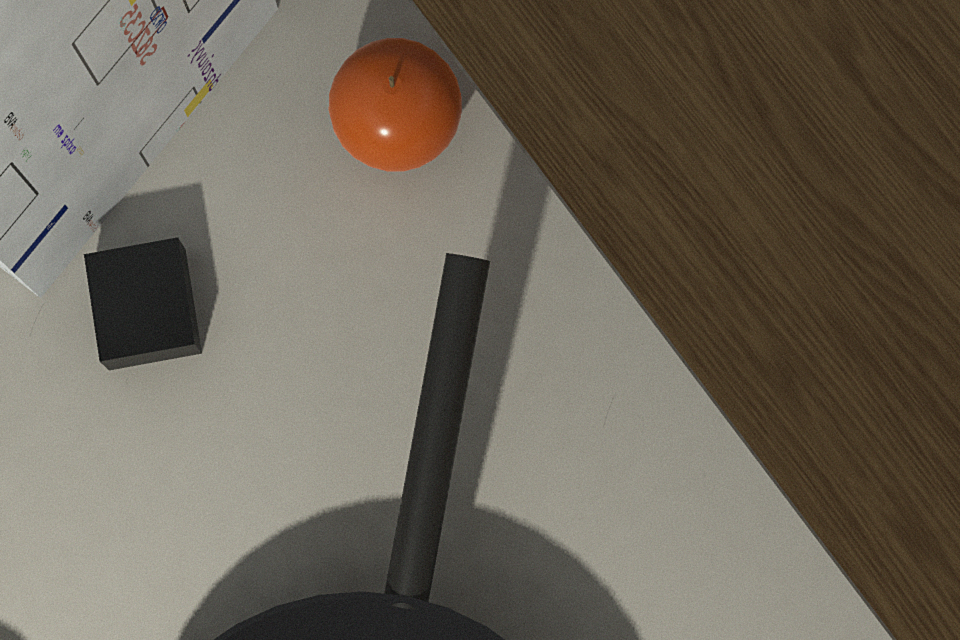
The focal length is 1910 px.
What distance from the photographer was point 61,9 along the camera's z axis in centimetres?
79.4

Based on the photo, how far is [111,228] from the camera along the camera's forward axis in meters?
1.00

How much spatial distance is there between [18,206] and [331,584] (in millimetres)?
245

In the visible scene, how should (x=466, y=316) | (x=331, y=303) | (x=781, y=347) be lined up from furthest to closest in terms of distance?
(x=781, y=347) > (x=331, y=303) > (x=466, y=316)

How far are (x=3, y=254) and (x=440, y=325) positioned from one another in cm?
21.1

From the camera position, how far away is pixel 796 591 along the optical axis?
0.96 m

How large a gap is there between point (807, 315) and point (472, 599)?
0.91 m

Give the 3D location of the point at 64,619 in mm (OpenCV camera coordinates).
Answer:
(-209, 151, 962)

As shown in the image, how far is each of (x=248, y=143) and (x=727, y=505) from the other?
314 millimetres

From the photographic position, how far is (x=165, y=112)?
97.9 centimetres

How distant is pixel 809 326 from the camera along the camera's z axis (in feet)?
5.90

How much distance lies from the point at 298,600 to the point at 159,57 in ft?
0.89

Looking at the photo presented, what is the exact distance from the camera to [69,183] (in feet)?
3.04

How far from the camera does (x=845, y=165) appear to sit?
1.83 meters

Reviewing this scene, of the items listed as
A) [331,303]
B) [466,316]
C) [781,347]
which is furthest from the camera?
[781,347]

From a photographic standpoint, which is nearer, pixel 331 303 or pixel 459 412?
pixel 459 412

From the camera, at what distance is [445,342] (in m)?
0.92

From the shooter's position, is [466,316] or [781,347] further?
[781,347]

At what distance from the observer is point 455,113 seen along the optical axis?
97.1 cm

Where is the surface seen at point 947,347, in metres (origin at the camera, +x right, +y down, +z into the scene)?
(0.438, 0.026, 1.794)

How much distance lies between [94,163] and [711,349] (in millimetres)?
953

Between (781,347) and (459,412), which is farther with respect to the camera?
(781,347)

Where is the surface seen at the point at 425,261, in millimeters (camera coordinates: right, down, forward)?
(-28, -31, 999)
